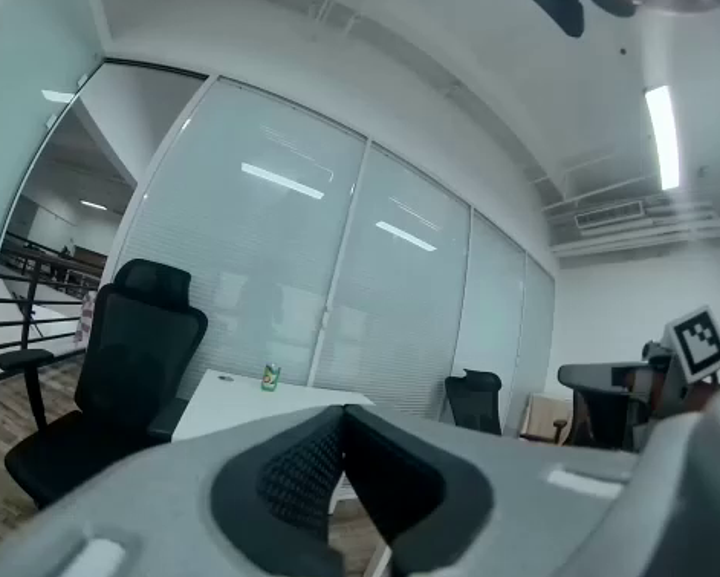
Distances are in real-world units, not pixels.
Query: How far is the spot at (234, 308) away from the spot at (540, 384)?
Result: It's about 11.8 feet.
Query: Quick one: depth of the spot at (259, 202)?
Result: The camera is 3.6 feet from the spot at (259, 202).
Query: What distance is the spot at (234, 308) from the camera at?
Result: Roughly 3.4 feet.
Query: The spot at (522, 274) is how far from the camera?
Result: Close to 7.7 feet.
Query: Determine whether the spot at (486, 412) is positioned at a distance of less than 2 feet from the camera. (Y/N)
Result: N
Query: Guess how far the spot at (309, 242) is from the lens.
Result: It's 4.0 feet away.
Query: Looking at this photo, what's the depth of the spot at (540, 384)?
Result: 8.3 feet.
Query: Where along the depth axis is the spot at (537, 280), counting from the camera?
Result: About 8.4 feet from the camera.
